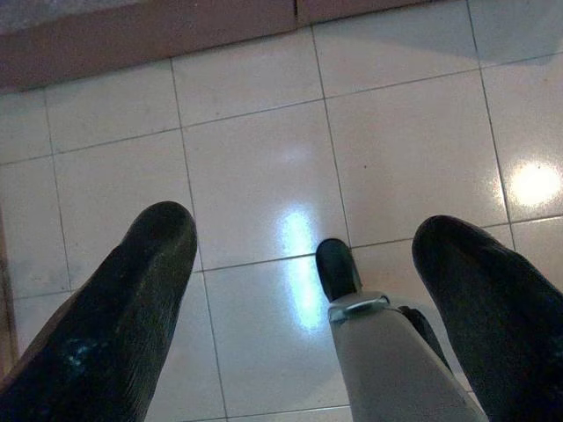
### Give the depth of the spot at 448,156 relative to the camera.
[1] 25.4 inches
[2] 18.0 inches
[1]

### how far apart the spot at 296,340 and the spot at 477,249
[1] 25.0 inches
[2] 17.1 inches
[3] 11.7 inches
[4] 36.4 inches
[1]

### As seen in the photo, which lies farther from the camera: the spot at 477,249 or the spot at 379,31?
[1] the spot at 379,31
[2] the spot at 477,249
[1]

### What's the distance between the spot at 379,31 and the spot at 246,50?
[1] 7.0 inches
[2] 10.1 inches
[2]

